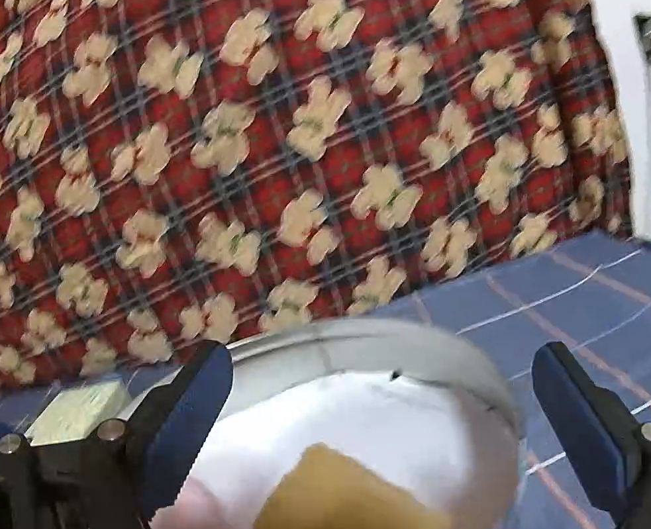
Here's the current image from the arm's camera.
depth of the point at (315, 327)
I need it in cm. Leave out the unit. 33.1
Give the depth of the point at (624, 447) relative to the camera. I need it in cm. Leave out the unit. 5.9
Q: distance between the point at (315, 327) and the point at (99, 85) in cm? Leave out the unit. 34.4
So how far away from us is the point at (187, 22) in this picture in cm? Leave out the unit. 36.6
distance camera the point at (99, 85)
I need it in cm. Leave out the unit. 36.5
